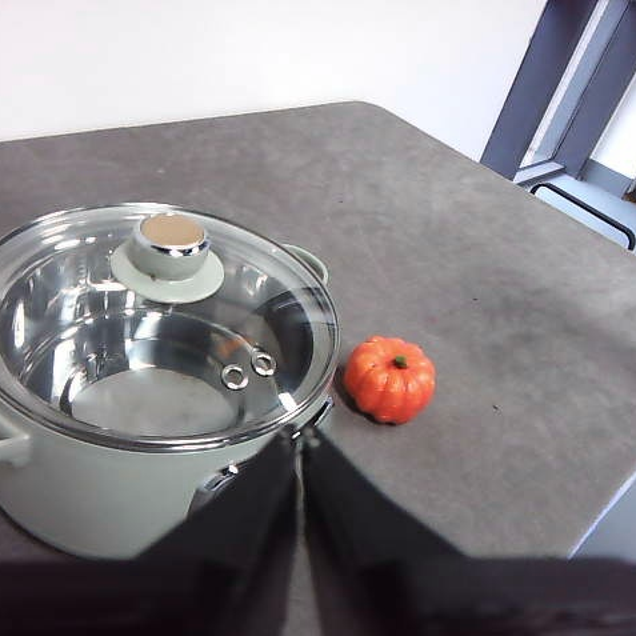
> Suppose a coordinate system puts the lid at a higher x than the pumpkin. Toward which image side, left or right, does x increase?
left
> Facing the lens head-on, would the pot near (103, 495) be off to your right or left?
right
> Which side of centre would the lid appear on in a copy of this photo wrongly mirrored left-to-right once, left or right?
right
